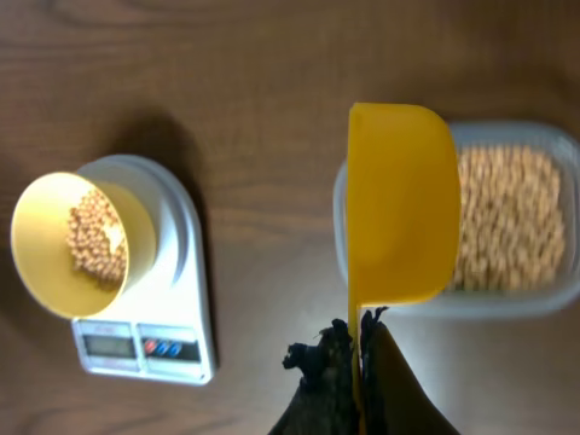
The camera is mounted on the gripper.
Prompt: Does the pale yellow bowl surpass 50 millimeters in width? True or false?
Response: true

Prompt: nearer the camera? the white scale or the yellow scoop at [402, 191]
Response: Between the white scale and the yellow scoop at [402, 191], the one closer to the camera is the yellow scoop.

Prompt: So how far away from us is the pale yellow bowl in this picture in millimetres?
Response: The pale yellow bowl lies at roughly 336 millimeters from the camera.

